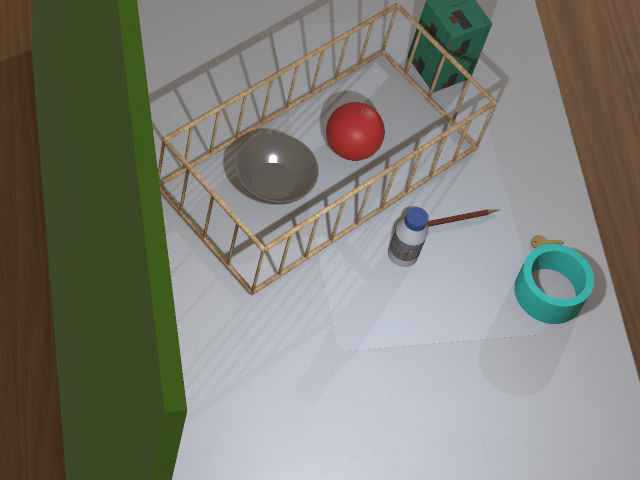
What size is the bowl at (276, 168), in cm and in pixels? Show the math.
True size ≈ 10.9 cm
Opposite edges: (248, 140), (303, 195)
Size in the image = sqrt((303 - 248)^2 + (195 - 140)^2) = 78 px
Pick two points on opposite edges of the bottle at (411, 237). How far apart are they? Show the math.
True size ≈ 4.0 cm
Opposite edges: (395, 231), (423, 242)
Size in the image = sqrt((423 - 395)^2 + (242 - 231)^2) = 30 px
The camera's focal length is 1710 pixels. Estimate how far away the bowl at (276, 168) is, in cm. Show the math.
Distance from the camera = focal length * true size / size in the image = 1710 * 10.9 / 78 = 239.0 cm
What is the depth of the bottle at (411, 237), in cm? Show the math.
Distance from the camera = focal length * true size / size in the image = 1710 * 4.0 / 30 = 228.0 cm
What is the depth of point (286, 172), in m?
2.356
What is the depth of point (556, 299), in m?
2.265
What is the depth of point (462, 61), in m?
2.445
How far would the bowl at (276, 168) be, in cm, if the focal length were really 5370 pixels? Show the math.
Distance from the camera = focal length * true size / size in the image = 5370 * 10.9 / 78 = 750.4 cm
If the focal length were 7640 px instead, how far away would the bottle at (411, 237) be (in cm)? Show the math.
Distance from the camera = focal length * true size / size in the image = 7640 * 4.0 / 30 = 1018.7 cm
